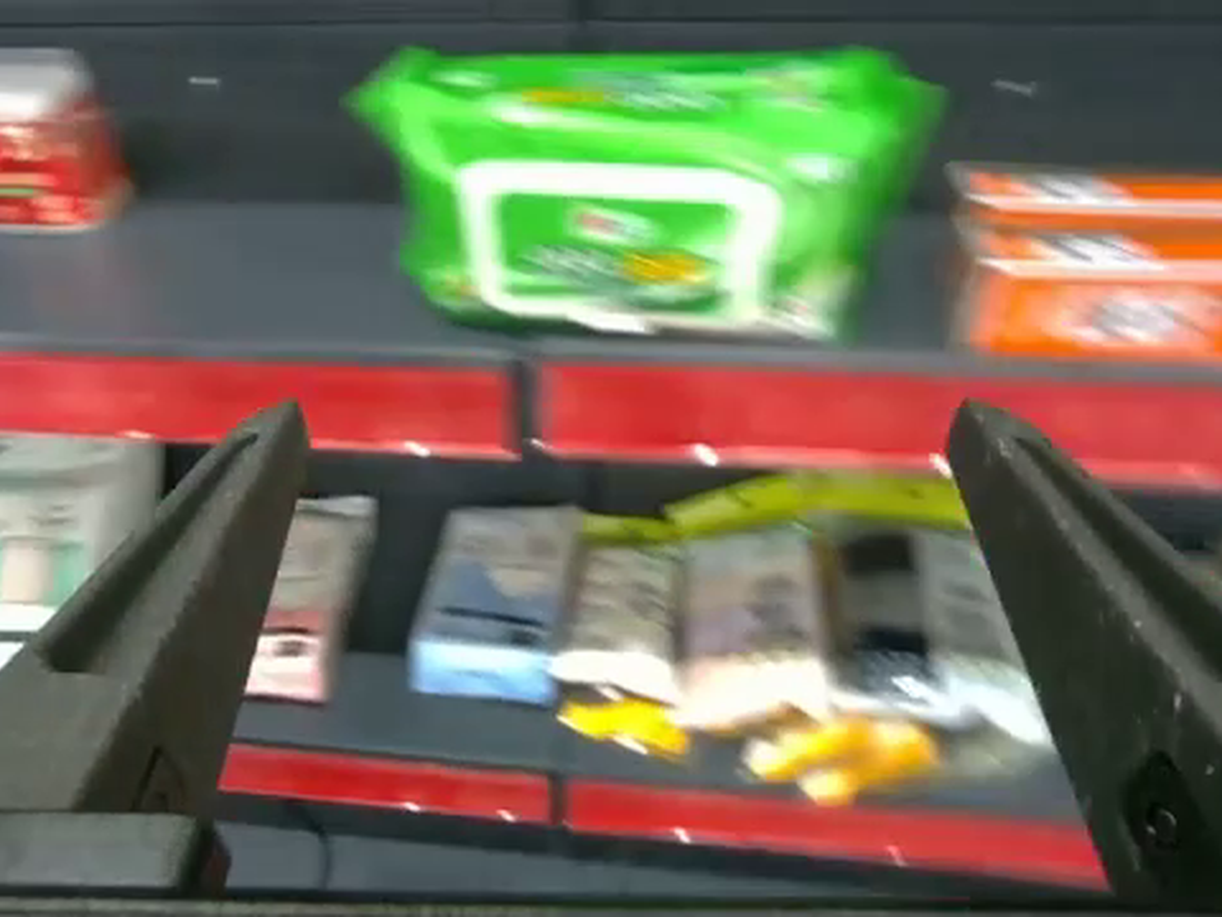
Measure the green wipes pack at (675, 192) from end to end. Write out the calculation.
Physical size ≈ 18.8 cm
Edge pixels: (408, 192), (897, 192)
Apparent size = 897 - 408 = 489 px
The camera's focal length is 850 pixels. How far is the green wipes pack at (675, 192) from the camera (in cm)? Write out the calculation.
Distance = focal length * physical size / apparent size = 850 * 18.8 / 489 = 32.7 cm
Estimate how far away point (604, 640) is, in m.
0.703
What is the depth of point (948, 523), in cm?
70.2
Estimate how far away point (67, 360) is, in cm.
40.6
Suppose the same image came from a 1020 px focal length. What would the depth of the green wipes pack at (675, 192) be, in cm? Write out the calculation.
Distance = focal length * physical size / apparent size = 1020 * 18.8 / 489 = 39.2 cm
